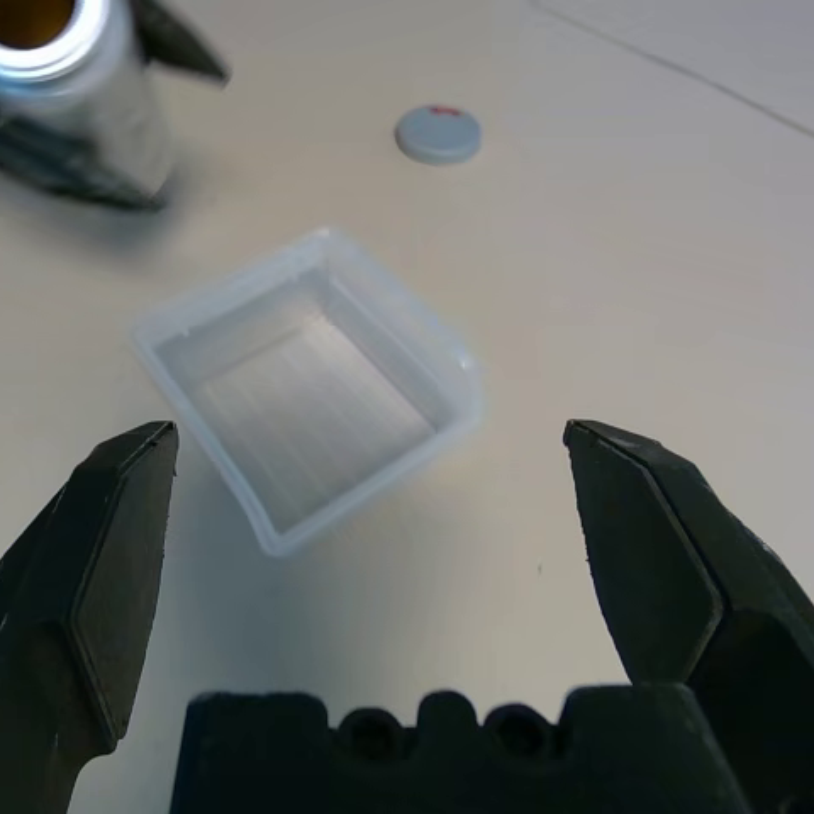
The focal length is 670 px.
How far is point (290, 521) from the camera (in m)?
0.25
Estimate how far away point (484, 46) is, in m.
0.47
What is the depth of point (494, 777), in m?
0.06
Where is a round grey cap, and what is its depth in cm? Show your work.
Location: (438, 133)
Edges: (394, 135), (480, 135)
Size in pixels = 480 - 394 = 86 px
Real size ≈ 5.1 cm
Distance from the camera = focal length · real size / size in pixels = 670 · 5.1 / 86 = 39.7 cm
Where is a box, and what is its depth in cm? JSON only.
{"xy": [314, 384], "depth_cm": 29.4}
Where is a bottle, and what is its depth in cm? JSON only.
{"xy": [56, 60], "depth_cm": 20.3}
